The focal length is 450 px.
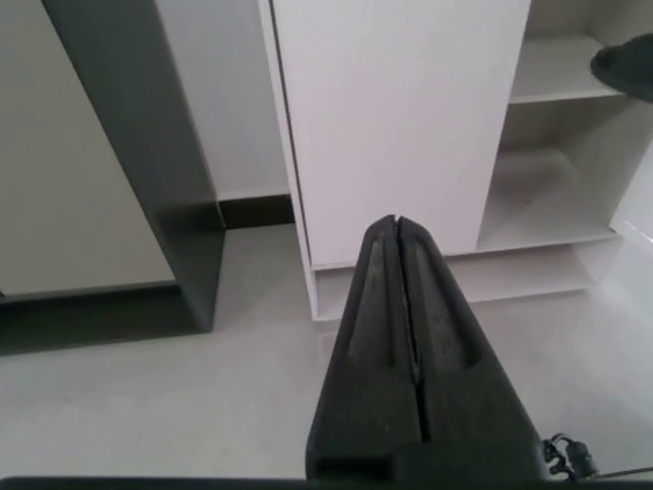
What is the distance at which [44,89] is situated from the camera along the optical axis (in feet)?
1.489

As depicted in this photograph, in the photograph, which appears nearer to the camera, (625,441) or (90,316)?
(625,441)

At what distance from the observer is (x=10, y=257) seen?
1.961 ft

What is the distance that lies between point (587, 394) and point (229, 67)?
0.743 metres

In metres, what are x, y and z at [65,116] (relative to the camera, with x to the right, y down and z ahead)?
(-0.265, -0.131, 0.474)

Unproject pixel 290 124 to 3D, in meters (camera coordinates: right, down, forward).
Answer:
(-0.039, -0.134, 0.499)

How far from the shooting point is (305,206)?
57.1cm

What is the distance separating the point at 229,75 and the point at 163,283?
34.6 centimetres

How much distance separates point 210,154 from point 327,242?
0.336m

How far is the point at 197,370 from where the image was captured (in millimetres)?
702

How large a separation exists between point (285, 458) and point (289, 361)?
0.481 feet

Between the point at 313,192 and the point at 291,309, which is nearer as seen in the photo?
the point at 313,192

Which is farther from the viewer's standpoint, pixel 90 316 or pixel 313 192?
pixel 90 316

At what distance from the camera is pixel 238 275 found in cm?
83.5

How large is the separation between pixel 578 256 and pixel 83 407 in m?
0.841

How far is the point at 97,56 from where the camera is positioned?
1.545 feet

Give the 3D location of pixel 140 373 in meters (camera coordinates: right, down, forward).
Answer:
(-0.286, 0.200, 0.706)

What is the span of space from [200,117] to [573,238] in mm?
638

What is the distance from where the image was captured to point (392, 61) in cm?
45.4

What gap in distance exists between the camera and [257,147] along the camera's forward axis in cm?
81.9

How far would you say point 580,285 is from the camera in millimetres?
721
